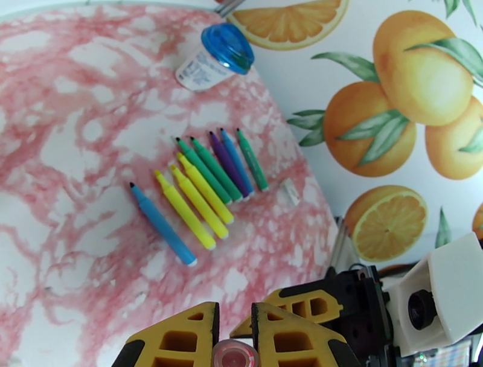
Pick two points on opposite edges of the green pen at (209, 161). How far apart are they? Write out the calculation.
Actual size ≈ 12.1 cm
Edge pixels: (191, 137), (240, 200)
Apparent size = √((240 - 191)² + (200 - 137)²) = 80 px
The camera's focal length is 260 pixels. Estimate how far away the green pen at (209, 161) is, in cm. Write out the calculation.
Distance = focal length · actual size / apparent size = 260 · 12.1 / 80 = 39.3 cm
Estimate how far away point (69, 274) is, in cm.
19.4
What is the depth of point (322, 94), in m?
0.620
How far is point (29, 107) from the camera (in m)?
0.195
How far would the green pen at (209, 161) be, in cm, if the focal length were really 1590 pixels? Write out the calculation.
Distance = focal length · actual size / apparent size = 1590 · 12.1 / 80 = 240.5 cm
